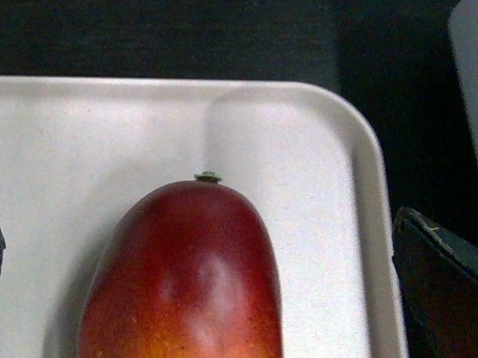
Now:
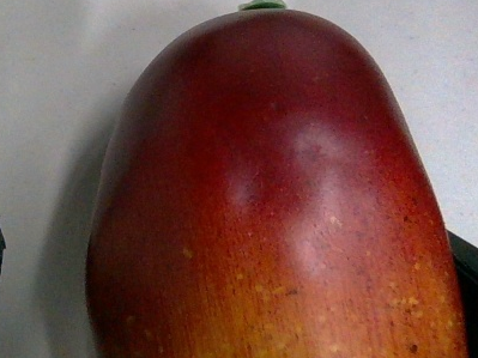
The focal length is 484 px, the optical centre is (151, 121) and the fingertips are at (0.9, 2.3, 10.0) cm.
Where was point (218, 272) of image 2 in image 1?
[148, 333]
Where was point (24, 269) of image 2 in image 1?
[45, 318]
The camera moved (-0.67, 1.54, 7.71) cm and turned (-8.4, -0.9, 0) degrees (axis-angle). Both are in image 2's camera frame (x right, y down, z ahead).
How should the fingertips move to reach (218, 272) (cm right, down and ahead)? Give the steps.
Same point in image 1: (148, 333)
Lens distortion: small
Corrected for the turn = (148, 333) rotated by (8.4, 0.9, 0) degrees = (156, 253)
Shift in x = 156 − 218 = -62 px
Pixels from centre = 156 − 151 = 5 px
Depth = (focal length × move right − pixels from centre × move ahead) / shift = (484 × (-0.67) − 5 × 7.71) / (-62) = (-324.28 − 38.55) / (-62) = -362.83 / (-62) = 5.9 cm
Right of the camera = (x − centre x) × depth / focal length = (218 − 151) × 5.9 / 484 = 0.8 cm
Down from the camera = (y − centre y) × depth / focal length = (272 − 121) × 5.9 / 484 = 1.8 cm
From the fingertips = (right, down, depth) − fingertips = (0.8, 1.8, 5.9) − (0.9, 2.3, 10.0) = (-0.1, -0.5, -4.1) cm
Between the fingers? no
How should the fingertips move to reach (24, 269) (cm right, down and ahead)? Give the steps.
Same point in image 1: (45, 318)
Lens distortion: small
Corrected for the turn = (45, 318) rotated by (8.4, 0.9, 0) degrees = (58, 239)
Shift in x = 58 − 24 = 34 px
Pixels from centre = 58 − 151 = -93 px
Depth = (focal length × move right − pixels from centre × move ahead) / shift = (484 × (-0.67) − (-93) × 7.71) / 34 = (-324.28 − (-717.03)) / 34 = 392.75 / 34 = 11.6 cm
Right of the camera = (x − centre x) × depth / focal length = (24 − 151) × 11.6 / 484 = -3.0 cm
Down from the camera = (y − centre y) × depth / focal length = (269 − 121) × 11.6 / 484 = 3.5 cm
From the fingertips = (right, down, depth) − fingertips = (-3.0, 3.5, 11.6) − (0.9, 2.3, 10.0) = (-3.9, 1.2, 1.6) cm
Between the fingers? no
